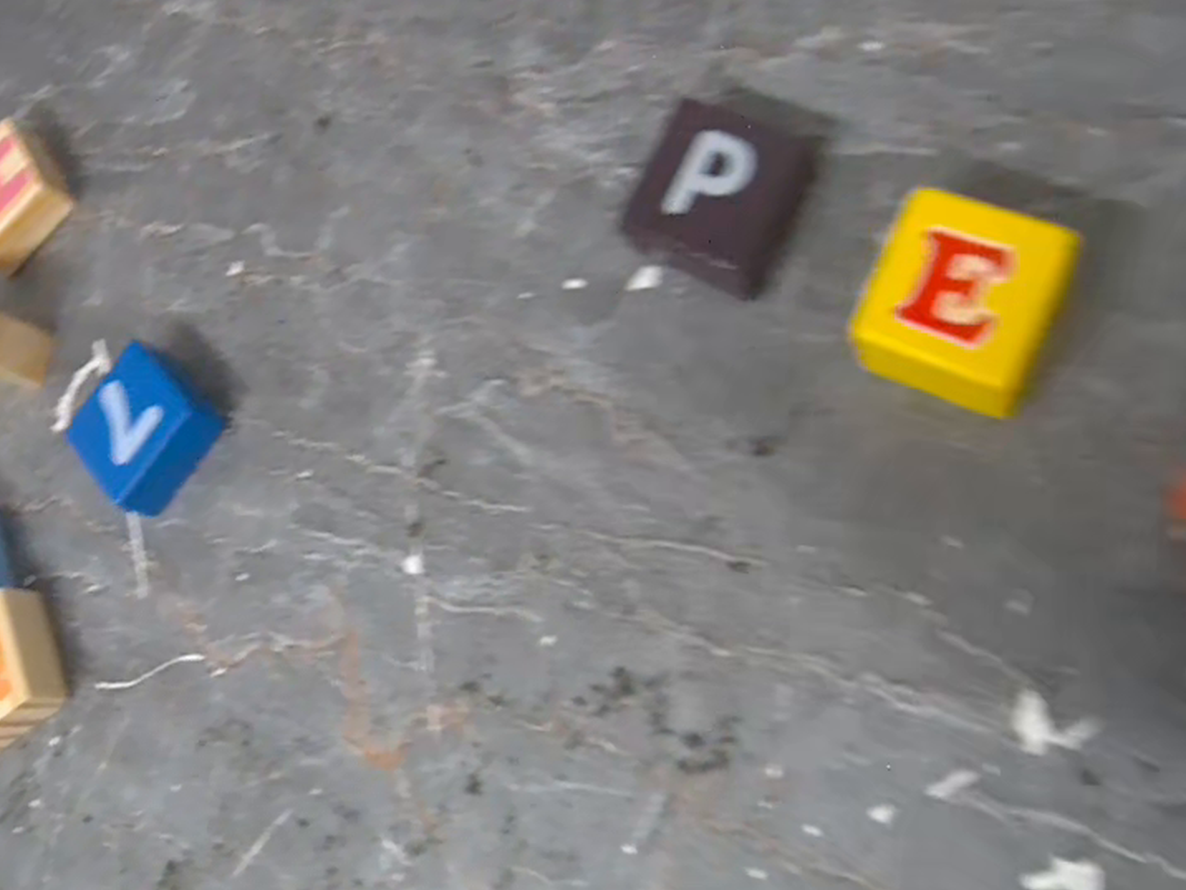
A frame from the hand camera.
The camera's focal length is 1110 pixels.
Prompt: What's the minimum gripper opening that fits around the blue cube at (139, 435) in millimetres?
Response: ~31 mm

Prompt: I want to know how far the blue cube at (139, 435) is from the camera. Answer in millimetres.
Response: ~271 mm

